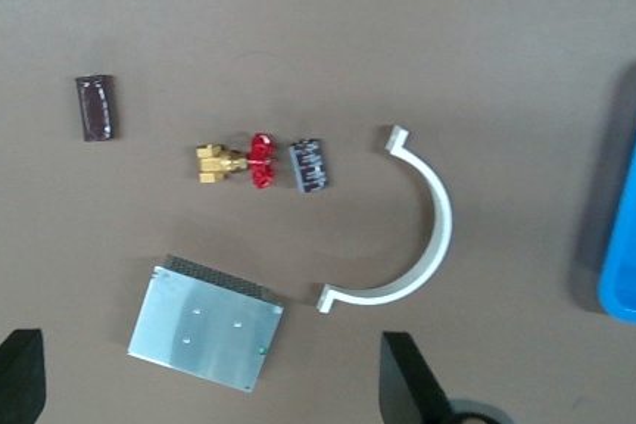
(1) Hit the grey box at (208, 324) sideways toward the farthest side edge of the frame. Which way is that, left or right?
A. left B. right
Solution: B
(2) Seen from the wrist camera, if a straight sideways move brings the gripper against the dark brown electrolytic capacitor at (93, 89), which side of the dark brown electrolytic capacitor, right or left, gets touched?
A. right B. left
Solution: A
